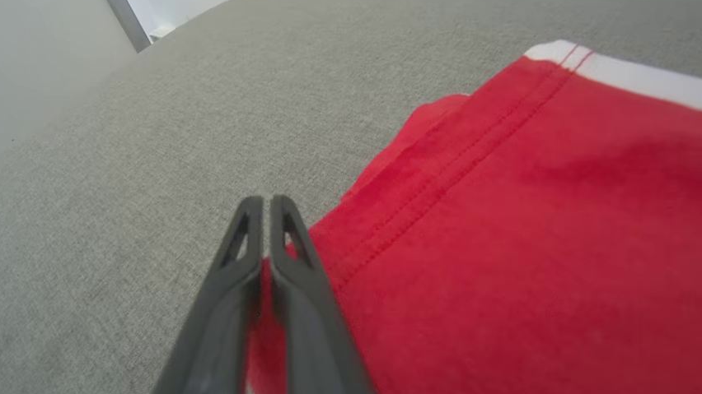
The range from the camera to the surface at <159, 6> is 758mm.
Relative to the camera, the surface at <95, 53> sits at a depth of 788mm.
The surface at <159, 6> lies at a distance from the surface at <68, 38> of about 195mm.
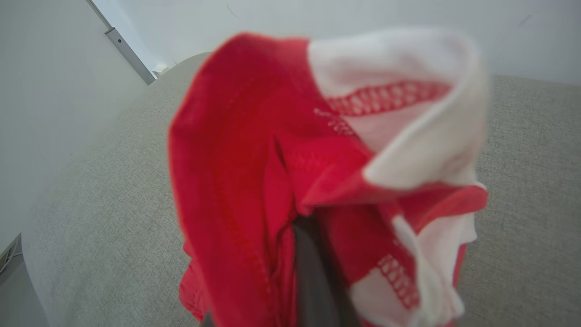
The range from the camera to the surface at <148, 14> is 634mm.
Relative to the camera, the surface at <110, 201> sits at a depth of 181mm.
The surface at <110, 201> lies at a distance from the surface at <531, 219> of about 289mm.
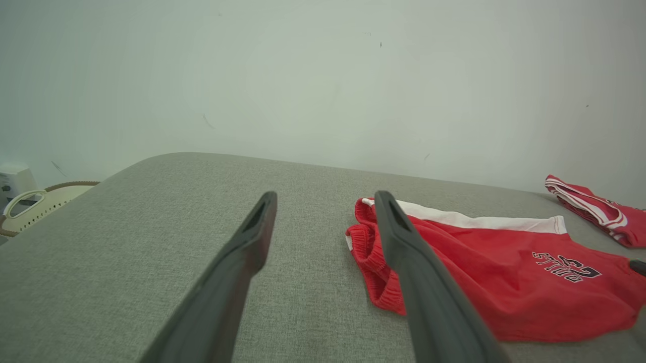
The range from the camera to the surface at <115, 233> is 240mm.
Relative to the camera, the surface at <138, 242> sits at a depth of 232mm.
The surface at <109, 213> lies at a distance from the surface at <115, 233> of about 43mm.
